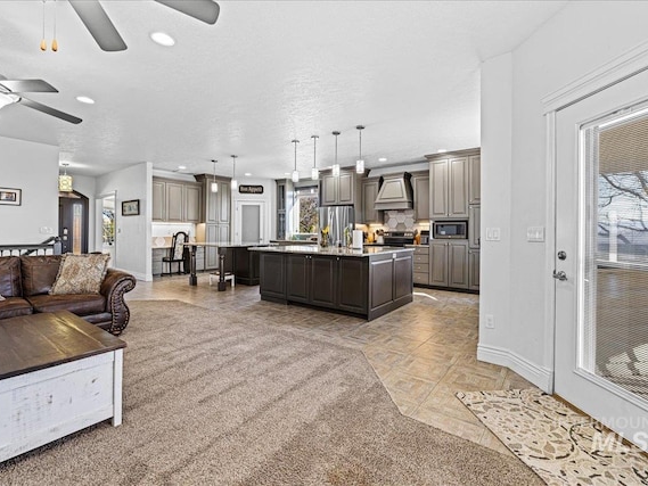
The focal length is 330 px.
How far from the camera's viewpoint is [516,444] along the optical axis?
174 centimetres

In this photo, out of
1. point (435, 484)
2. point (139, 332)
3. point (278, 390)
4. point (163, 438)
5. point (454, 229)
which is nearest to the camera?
point (435, 484)

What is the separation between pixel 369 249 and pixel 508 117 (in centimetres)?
260

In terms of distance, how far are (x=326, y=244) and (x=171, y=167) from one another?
4.57 m

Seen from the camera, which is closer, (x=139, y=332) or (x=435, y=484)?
(x=435, y=484)

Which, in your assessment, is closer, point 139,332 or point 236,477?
point 236,477

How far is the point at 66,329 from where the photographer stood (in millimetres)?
2248

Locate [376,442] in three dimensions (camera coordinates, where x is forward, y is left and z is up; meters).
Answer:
(1.76, -0.28, -1.05)

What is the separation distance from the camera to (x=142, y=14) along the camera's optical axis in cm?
236

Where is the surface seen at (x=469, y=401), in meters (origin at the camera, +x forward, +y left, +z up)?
(2.19, -0.96, -1.04)

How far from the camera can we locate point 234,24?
2483mm

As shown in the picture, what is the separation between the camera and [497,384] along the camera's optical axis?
96.3 inches

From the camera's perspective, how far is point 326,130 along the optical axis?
5.05 m

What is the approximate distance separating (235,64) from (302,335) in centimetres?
274

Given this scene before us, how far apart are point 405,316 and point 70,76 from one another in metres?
4.56

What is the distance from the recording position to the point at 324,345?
327 cm

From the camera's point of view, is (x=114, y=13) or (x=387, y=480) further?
(x=114, y=13)

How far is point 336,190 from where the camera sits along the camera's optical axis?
800cm

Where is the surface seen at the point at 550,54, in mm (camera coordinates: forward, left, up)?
(2344, -1604, 1338)

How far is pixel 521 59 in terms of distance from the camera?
265cm

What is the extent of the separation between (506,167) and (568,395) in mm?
1730

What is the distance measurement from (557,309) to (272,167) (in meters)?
6.82

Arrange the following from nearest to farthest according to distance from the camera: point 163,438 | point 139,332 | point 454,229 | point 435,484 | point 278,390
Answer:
point 435,484, point 163,438, point 278,390, point 139,332, point 454,229
